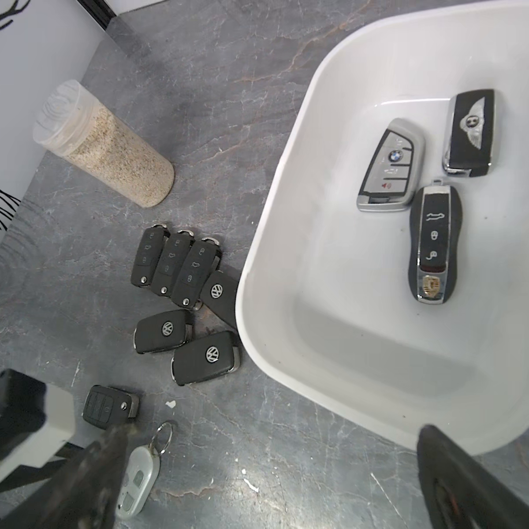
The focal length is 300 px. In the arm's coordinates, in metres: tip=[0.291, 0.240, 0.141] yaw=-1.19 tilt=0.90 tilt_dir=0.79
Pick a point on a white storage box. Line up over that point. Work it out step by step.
White storage box: at (363, 366)
Going straight down, the gripper lands at: (334, 411)
Gap right in the picture ≈ 0.006 m
Gap up in the picture ≈ 0.022 m
Picture right, in the arm's axes = (cos(yaw), sin(yaw)) = (cos(-1.19), sin(-1.19)) = (0.372, -0.928)
Picture up, in the arm's axes = (-sin(yaw), cos(yaw)) = (0.928, 0.372)
Move = gap right * picture right + gap up * picture up = 0.006 * (0.372, -0.928) + 0.022 * (0.928, 0.372) = (0.023, 0.003) m
Goal = tip + move = (0.291, 0.240) + (0.023, 0.003) = (0.314, 0.243) m
Distance to move = sqrt(0.023^2 + 0.003^2) = 0.023 m
Lined up to begin with (within 0.02 m)? 0.023 >= 0.02, so no
